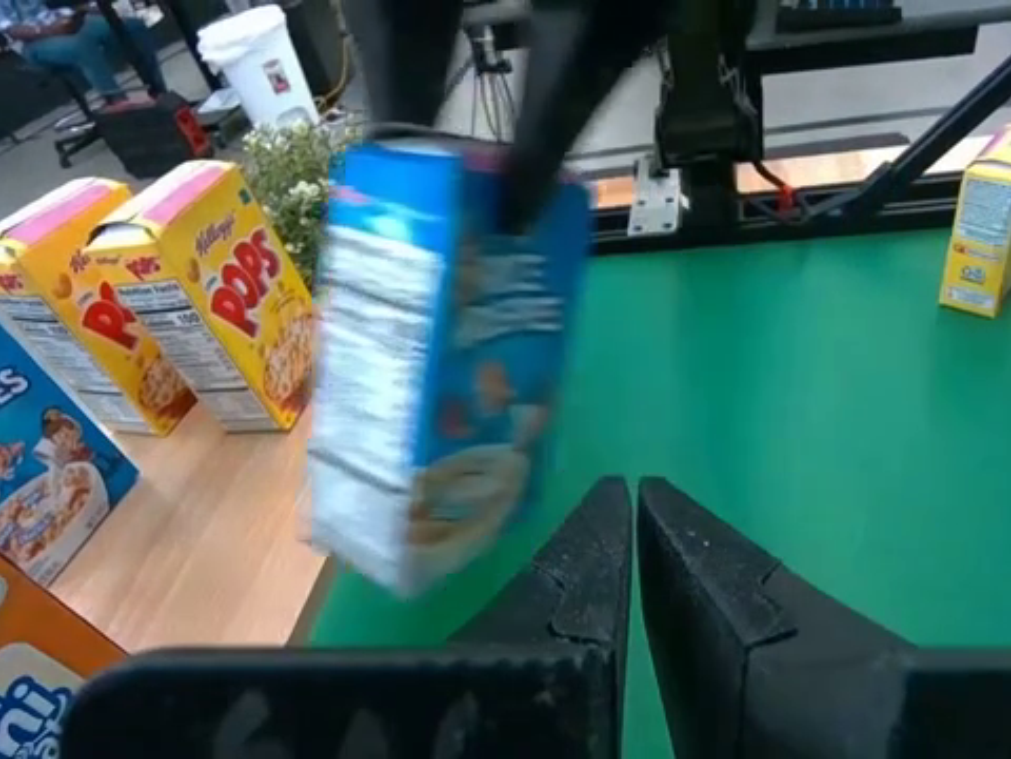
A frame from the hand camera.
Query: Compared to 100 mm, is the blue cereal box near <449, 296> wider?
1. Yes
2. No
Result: 2. No
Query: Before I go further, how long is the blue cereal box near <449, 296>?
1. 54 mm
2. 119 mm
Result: 2. 119 mm
